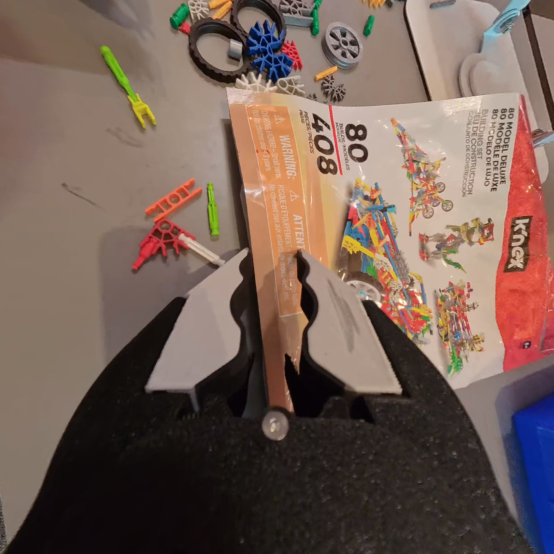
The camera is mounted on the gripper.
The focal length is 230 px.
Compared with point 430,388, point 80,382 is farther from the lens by 6.7 centimetres.
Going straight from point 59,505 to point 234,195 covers 16.1 centimetres.
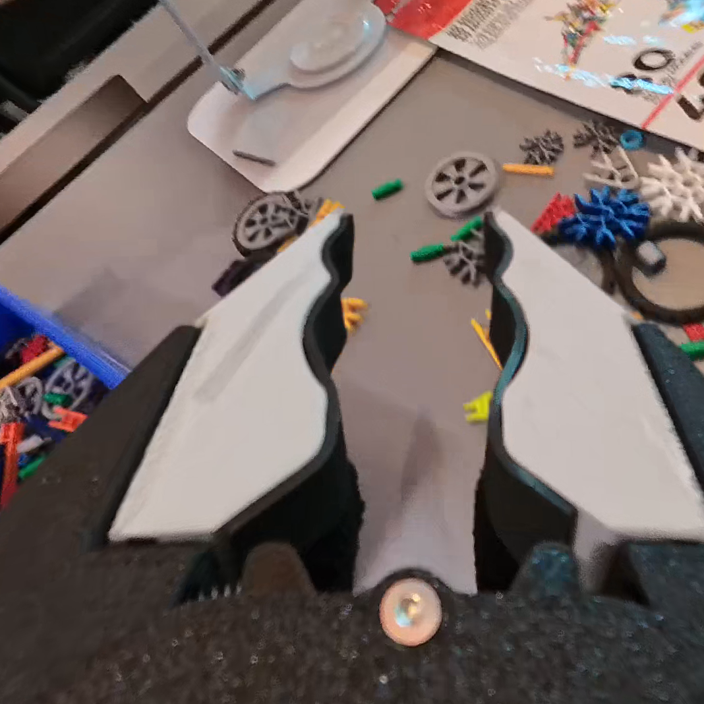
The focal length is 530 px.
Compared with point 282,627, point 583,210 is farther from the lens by 16.2 centimetres.
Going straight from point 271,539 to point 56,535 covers 2.4 centimetres.
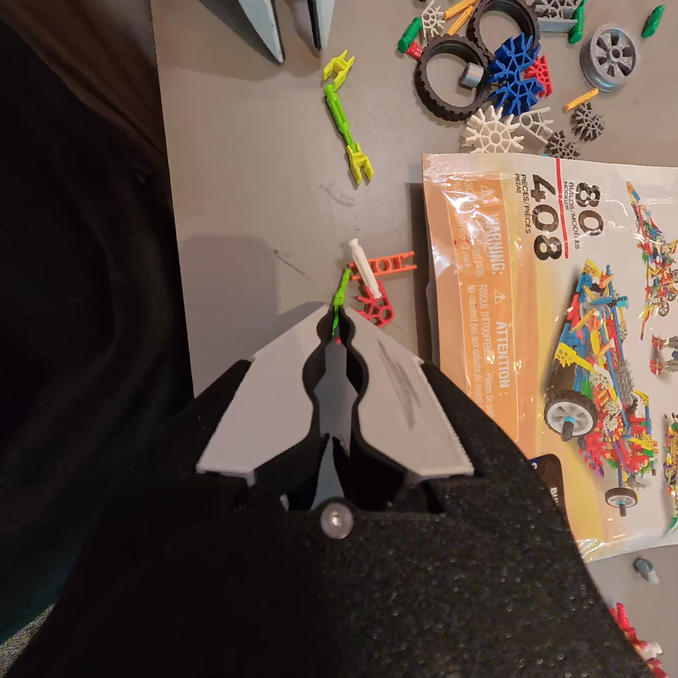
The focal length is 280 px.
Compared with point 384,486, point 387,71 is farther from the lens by 9.0 centimetres.
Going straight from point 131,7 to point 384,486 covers 38.0 centimetres.
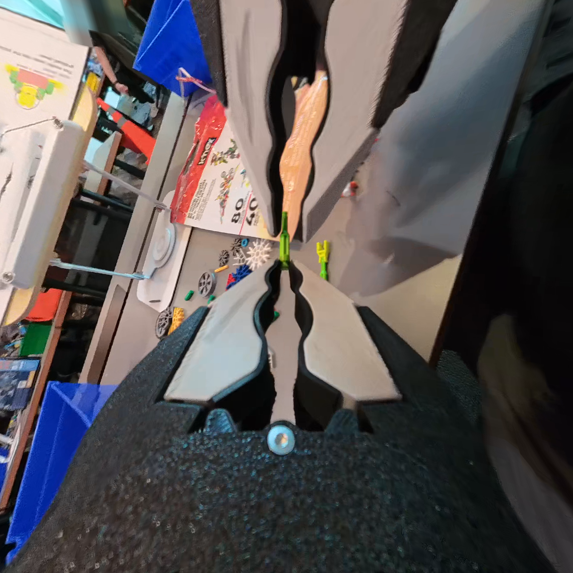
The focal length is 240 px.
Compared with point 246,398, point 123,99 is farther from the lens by 465.3 centimetres.
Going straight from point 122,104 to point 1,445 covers 581.6 centimetres.
